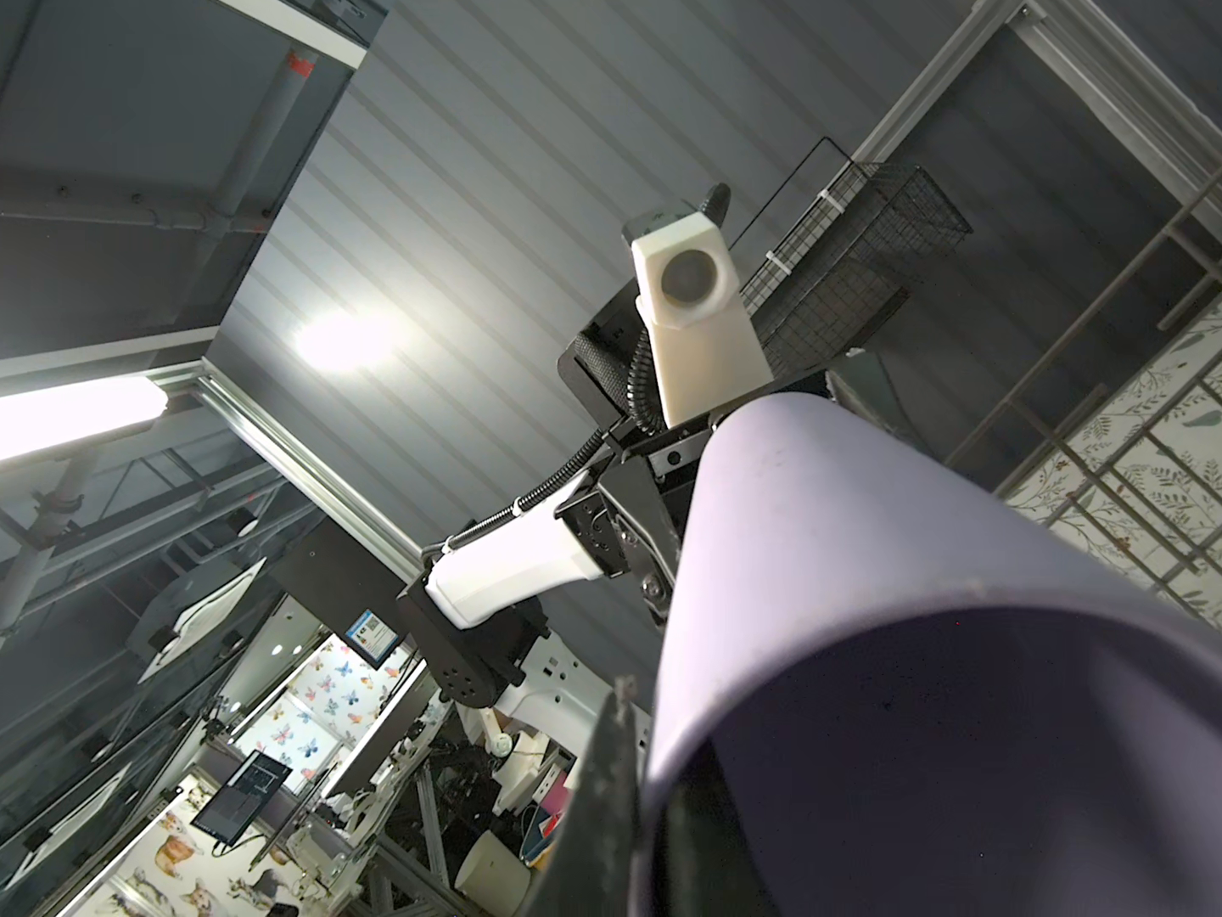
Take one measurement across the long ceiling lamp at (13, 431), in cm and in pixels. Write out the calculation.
Actual size ≈ 6.3 cm
Endpoints: (4, 396), (20, 456)
Size in pixels = √((20 - 4)² + (456 - 396)²) = 62 px
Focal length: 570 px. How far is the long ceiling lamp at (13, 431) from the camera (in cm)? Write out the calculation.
Depth = focal length × actual size / size in pixels = 570 × 6.3 / 62 = 57.9 cm
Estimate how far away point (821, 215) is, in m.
0.687
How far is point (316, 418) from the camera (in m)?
0.841
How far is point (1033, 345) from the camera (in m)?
0.705
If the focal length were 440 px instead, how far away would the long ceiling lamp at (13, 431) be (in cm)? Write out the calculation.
Depth = focal length × actual size / size in pixels = 440 × 6.3 / 62 = 44.7 cm
